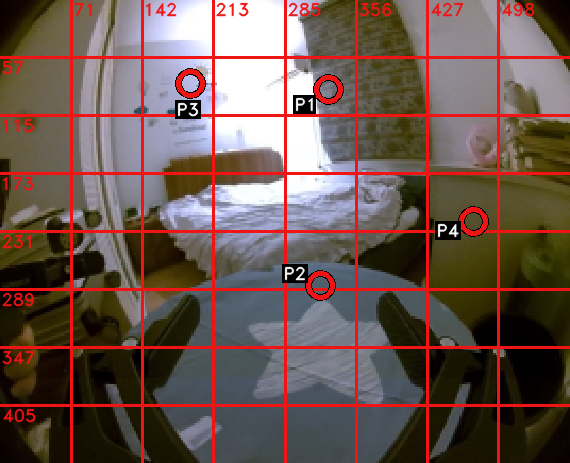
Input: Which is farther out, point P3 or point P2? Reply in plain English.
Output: It would be point P3.
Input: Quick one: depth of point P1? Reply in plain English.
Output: Approximately 1991 mm.
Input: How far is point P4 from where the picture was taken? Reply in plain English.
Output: About 513 mm.
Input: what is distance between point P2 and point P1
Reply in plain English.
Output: I'd say 2341 mm.
